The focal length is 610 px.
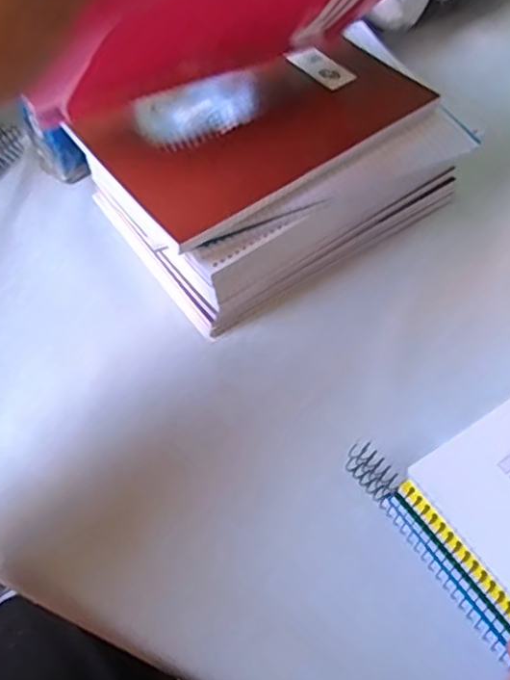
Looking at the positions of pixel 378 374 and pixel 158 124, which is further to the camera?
pixel 158 124

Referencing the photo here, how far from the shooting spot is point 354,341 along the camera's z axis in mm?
447

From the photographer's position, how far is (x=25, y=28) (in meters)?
0.258

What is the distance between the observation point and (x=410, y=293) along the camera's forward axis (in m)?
0.475

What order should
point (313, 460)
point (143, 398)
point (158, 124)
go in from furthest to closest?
point (158, 124) > point (143, 398) > point (313, 460)

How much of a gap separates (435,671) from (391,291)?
0.258m

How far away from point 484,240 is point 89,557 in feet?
1.267

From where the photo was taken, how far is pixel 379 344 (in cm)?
44.6

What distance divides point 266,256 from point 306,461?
15.3cm

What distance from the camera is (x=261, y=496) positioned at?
0.389m

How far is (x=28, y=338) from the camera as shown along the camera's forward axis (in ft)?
1.545

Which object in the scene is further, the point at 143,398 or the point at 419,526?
the point at 143,398

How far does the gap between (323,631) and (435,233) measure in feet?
1.048

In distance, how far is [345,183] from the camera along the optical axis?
1.505ft

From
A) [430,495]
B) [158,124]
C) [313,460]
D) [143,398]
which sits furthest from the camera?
[158,124]

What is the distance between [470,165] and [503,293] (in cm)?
12.3

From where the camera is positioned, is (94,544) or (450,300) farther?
(450,300)

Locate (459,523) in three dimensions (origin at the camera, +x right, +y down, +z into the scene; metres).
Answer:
(0.115, 0.103, 0.346)

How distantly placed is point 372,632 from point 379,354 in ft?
0.598

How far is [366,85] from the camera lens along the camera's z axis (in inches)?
19.74

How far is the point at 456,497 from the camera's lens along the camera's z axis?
1.159ft

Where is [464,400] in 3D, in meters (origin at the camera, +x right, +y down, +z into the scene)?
(0.143, 0.041, 0.422)

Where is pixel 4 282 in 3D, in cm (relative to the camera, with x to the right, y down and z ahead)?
(-20.6, -4.7, 50.4)
